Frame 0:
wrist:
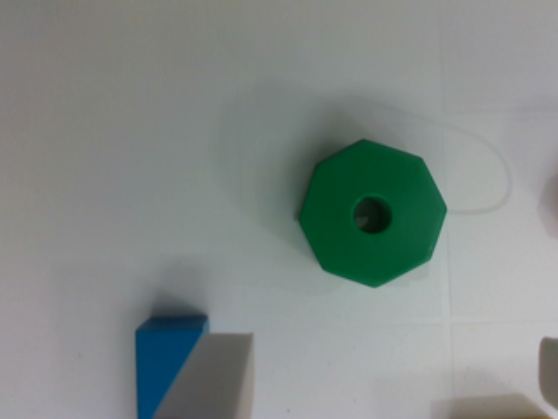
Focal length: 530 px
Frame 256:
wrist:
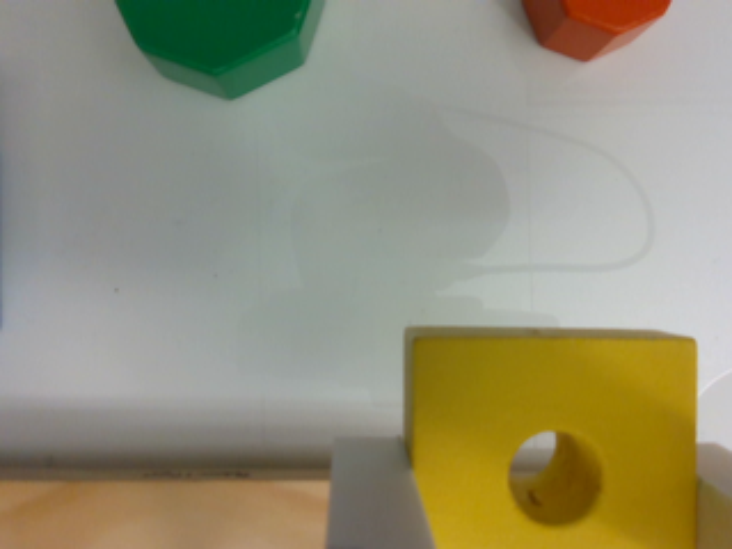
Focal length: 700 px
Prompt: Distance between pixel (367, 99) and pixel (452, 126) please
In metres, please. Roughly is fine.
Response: 0.03

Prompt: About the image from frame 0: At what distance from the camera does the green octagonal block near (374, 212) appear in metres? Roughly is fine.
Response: 0.25

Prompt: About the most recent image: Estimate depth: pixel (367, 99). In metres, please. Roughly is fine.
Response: 0.23

